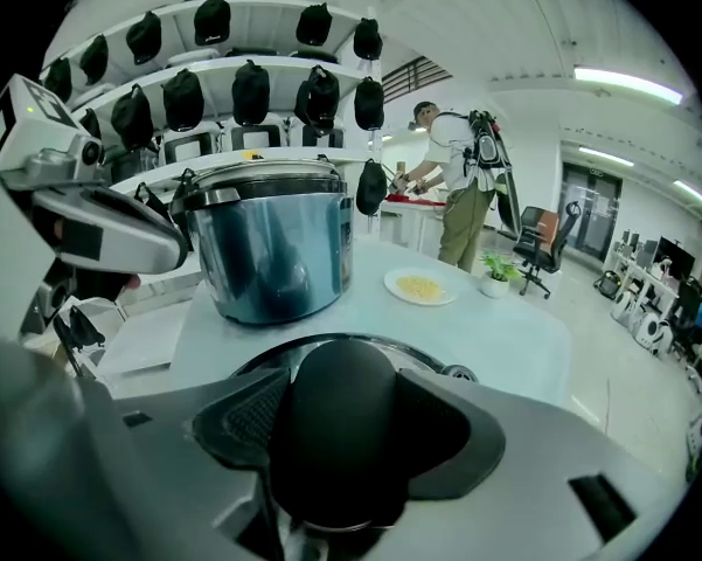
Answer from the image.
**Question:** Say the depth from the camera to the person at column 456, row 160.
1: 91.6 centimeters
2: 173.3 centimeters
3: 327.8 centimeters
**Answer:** 1

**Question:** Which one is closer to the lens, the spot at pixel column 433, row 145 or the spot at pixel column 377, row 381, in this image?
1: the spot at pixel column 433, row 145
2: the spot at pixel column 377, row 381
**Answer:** 2

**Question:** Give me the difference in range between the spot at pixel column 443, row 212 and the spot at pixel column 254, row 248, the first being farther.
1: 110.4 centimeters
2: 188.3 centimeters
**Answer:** 1

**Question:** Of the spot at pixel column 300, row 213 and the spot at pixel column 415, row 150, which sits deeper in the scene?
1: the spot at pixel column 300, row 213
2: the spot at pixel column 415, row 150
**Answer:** 2

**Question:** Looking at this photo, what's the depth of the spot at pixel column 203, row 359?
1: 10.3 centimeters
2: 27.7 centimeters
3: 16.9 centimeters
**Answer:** 3

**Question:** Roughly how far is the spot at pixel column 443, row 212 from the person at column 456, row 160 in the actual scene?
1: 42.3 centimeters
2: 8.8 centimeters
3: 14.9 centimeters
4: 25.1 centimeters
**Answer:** 1

